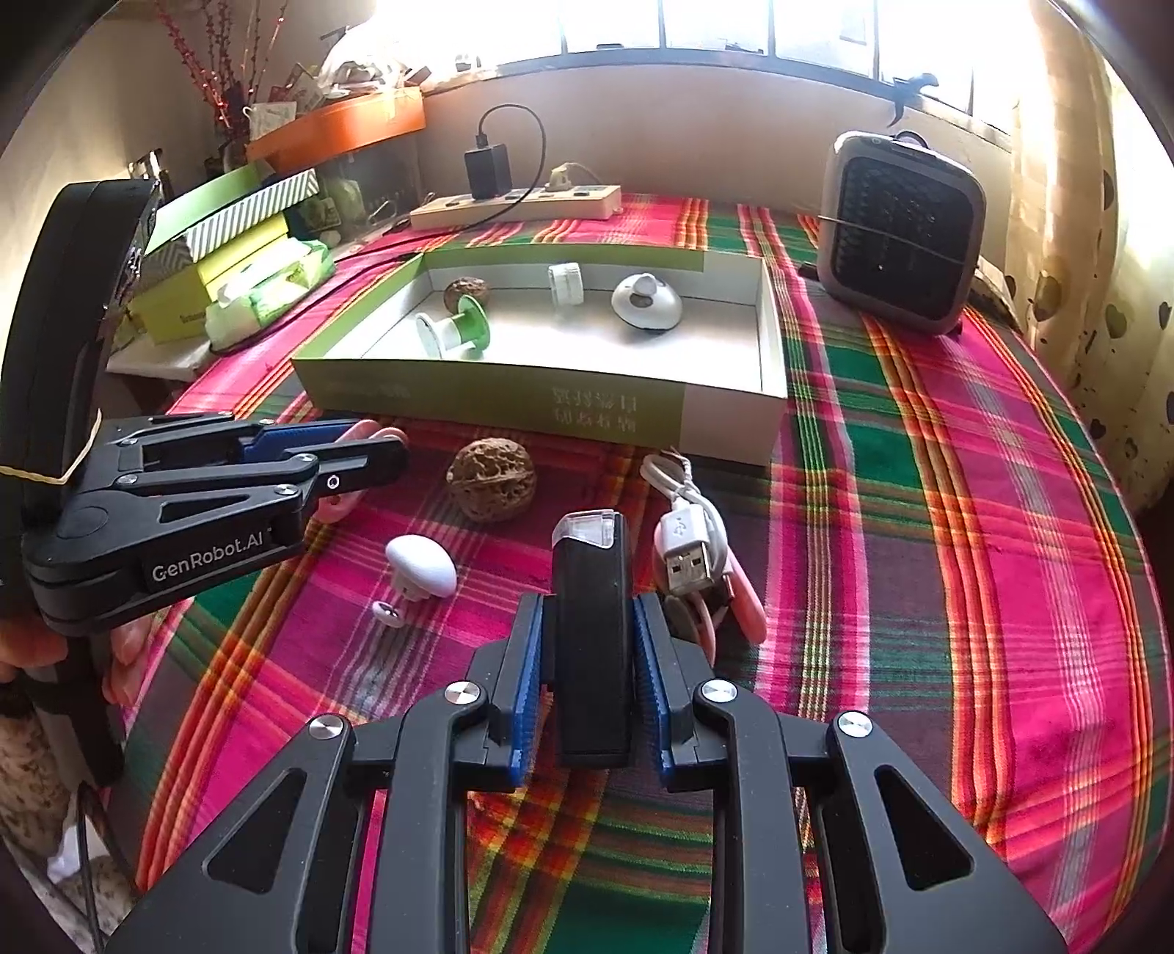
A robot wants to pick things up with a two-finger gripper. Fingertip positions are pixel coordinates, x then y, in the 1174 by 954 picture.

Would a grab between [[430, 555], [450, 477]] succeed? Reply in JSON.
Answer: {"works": false, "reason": "finger_hits_object"}

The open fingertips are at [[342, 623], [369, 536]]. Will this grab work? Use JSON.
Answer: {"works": false, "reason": "misses"}

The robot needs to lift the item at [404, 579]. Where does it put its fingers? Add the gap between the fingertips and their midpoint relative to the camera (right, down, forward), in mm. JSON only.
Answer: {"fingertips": [[420, 638], [452, 534]], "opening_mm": 41, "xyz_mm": [-49, 30, 144]}

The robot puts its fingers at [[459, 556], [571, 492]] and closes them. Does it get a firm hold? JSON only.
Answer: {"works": false, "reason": "slips"}

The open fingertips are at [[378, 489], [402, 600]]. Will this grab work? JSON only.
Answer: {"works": false, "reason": "misses"}

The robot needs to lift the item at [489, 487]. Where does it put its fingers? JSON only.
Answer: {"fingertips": [[447, 464], [557, 535]]}

